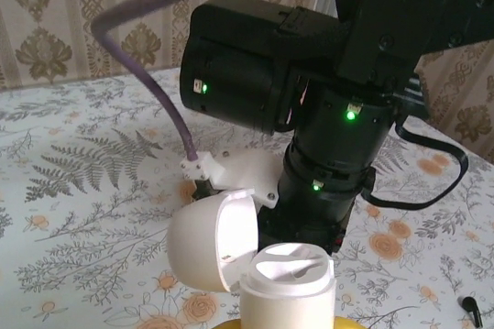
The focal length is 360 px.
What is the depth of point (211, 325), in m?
0.29
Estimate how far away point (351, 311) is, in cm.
33.6
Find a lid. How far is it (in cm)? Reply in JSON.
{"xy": [213, 233], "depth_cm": 6.9}
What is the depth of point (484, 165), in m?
0.61
